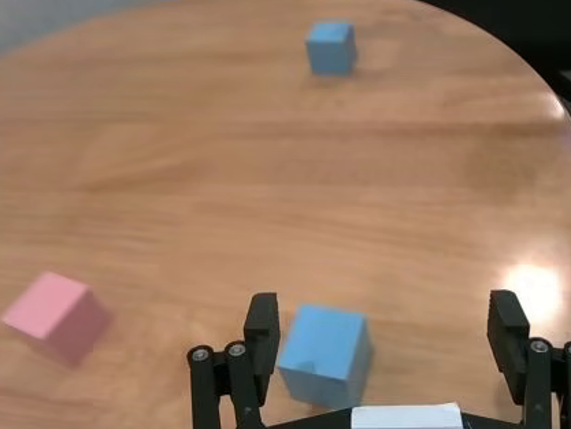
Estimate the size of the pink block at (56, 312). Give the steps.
True size ≈ 4.0 cm
Opposite edges: (27, 291), (95, 340)
Size in the image = √((95 - 27)² + (340 - 291)²) = 84 px
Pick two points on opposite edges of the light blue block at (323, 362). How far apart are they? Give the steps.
True size ≈ 4.0 cm
Opposite edges: (315, 403), (335, 310)
Size in the image = √((335 - 315)² + (403 - 310)²) = 95 px
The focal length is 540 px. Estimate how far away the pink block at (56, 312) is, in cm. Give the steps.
Depth = focal length · true size / size in the image = 540 · 4.0 / 84 = 25.7 cm
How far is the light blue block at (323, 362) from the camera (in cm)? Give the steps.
Depth = focal length · true size / size in the image = 540 · 4.0 / 95 = 22.7 cm
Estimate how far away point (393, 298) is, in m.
0.266
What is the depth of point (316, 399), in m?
0.226
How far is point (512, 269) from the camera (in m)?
0.267
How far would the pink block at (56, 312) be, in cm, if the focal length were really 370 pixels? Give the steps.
Depth = focal length · true size / size in the image = 370 · 4.0 / 84 = 17.6 cm
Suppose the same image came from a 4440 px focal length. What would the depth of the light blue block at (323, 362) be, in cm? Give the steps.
Depth = focal length · true size / size in the image = 4440 · 4.0 / 95 = 186.9 cm
